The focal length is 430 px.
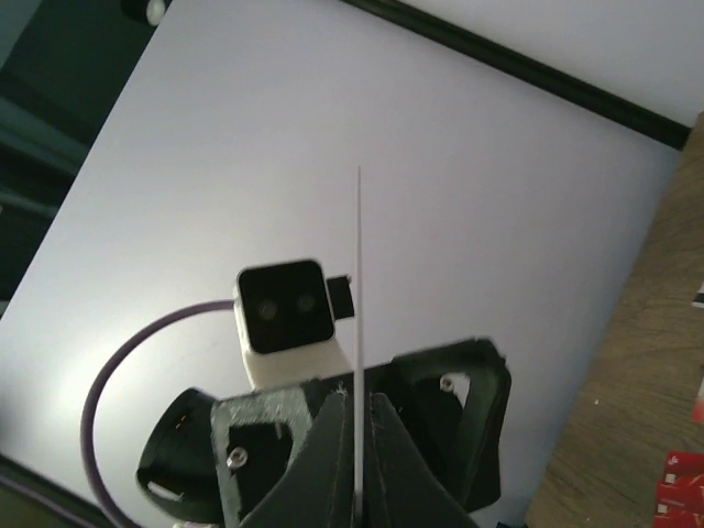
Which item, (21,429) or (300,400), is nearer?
(300,400)

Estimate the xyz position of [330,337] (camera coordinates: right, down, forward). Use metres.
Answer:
(-0.009, 0.035, 0.206)

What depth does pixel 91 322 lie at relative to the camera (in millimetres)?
749

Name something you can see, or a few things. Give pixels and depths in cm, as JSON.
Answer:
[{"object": "card", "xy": [682, 484], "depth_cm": 41.4}]

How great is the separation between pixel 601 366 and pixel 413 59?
60.7 cm

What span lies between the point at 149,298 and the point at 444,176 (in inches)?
22.27

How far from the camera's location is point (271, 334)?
7.81 inches

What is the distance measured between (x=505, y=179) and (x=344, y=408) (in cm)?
75.0

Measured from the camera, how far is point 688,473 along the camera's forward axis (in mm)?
415

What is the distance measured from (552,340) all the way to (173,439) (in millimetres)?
662

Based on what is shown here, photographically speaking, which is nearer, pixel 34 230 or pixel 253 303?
pixel 253 303

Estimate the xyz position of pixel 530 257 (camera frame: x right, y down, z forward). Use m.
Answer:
(0.313, -0.010, 0.741)

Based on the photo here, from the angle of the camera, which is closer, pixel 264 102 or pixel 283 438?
pixel 283 438

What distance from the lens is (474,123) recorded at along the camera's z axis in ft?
2.529

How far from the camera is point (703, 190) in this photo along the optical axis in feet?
1.940

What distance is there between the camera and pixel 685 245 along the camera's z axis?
22.48 inches

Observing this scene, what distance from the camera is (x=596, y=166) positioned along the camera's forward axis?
755 millimetres

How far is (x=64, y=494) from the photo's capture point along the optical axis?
0.715 m
